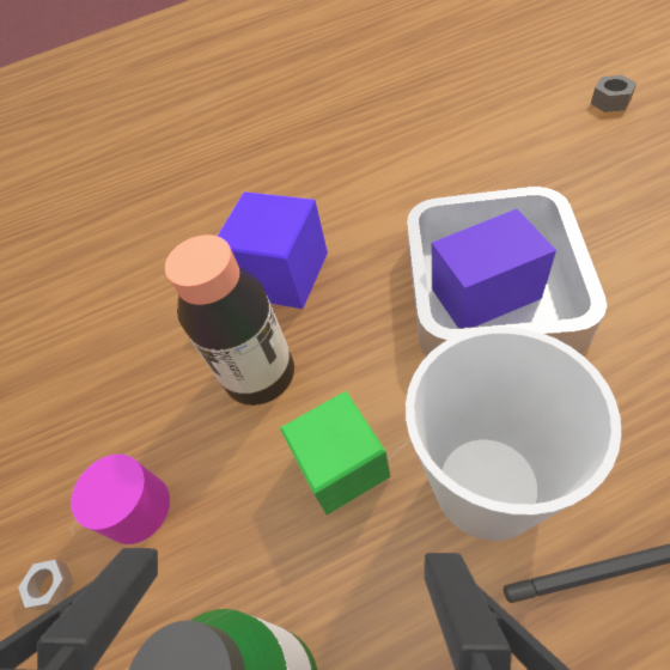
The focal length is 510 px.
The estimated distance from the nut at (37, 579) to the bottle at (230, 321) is 16.1 centimeters.
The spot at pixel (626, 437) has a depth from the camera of 25.2 centimeters.
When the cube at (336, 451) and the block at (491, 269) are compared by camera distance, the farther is the block.
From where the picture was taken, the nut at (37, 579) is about 25.2 centimeters away.
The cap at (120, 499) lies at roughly 24.1 centimeters from the camera.
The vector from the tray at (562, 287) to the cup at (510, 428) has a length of 10.7 centimeters.
